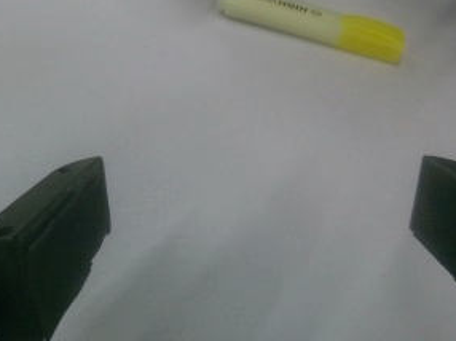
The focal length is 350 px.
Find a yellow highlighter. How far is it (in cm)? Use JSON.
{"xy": [361, 34], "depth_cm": 21.3}
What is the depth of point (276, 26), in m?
0.222
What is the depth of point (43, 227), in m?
0.063
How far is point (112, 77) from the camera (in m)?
0.185
